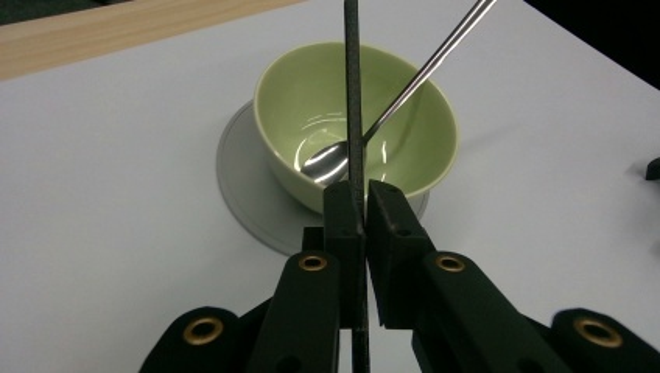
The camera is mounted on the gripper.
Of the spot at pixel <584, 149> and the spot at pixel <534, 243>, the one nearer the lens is the spot at pixel <534, 243>.
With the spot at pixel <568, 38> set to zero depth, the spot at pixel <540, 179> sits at -13.0 cm.
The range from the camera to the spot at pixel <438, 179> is 18.0 cm.
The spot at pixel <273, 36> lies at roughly 32.2 cm from the camera.
